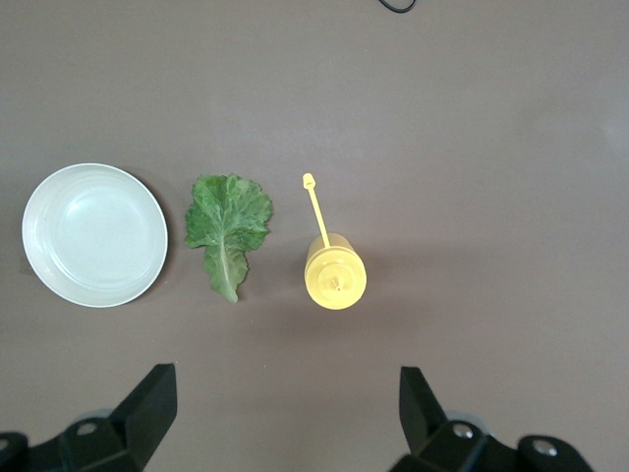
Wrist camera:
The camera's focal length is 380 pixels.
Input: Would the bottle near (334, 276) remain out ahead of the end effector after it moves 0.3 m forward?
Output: No
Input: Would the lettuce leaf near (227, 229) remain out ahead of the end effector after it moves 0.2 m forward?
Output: Yes
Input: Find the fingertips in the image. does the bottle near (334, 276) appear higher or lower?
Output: The bottle near (334, 276) is higher in the image.
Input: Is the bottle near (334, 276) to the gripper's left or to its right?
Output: Right, that's it.
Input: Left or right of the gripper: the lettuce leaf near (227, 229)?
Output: Left.
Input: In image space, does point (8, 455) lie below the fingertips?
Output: Yes.
